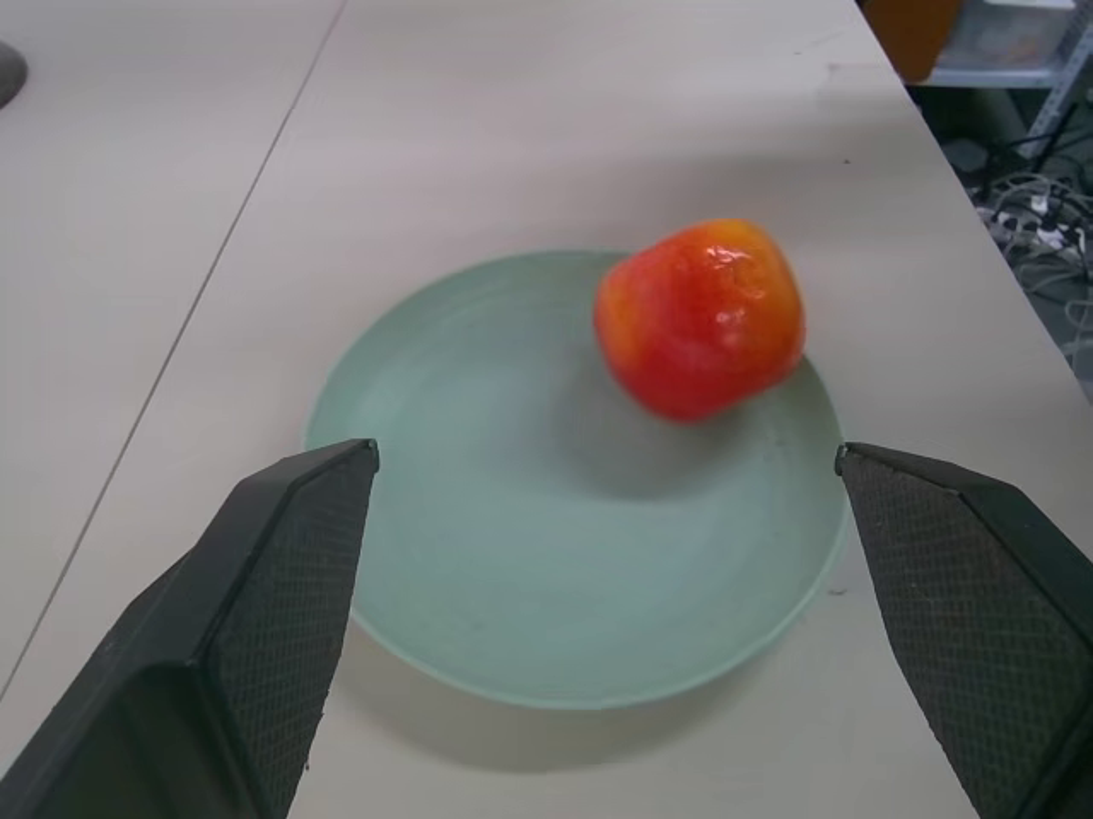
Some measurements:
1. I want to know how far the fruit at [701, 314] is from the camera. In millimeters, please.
225 millimeters
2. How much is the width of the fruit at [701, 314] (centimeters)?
7.2 centimeters
